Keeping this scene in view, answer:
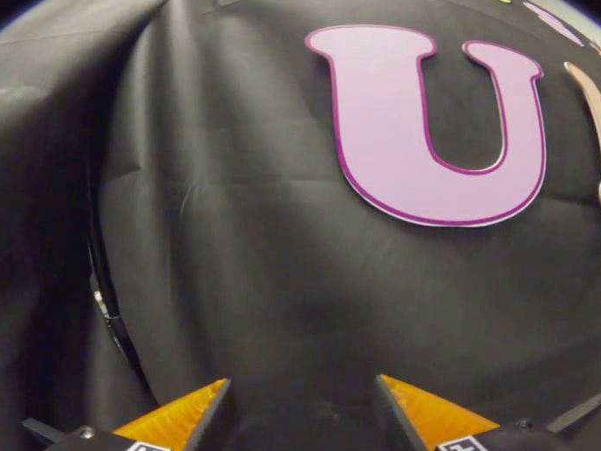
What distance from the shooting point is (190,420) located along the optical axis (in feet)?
0.28

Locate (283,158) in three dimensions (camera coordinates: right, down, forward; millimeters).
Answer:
(-19, -82, 295)

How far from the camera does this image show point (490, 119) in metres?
0.27

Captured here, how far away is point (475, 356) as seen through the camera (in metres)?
0.29

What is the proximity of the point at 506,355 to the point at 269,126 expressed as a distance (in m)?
0.47

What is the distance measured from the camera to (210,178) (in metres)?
0.29

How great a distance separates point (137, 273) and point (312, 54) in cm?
34.5

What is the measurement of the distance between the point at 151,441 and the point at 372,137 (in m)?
0.32

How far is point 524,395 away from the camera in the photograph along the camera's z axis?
0.29 meters

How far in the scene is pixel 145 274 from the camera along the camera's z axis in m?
0.27

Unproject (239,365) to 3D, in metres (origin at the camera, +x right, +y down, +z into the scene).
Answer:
(-0.077, 0.192, 0.304)

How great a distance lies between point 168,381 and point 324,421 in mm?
222

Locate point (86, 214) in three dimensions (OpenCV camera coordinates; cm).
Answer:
(-24.3, -2.7, 26.0)

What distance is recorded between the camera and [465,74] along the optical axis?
262mm

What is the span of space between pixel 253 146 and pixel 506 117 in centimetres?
30.5

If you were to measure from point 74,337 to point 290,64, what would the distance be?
420 mm

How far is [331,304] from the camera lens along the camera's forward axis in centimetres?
30.2

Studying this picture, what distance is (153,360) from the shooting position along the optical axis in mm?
270
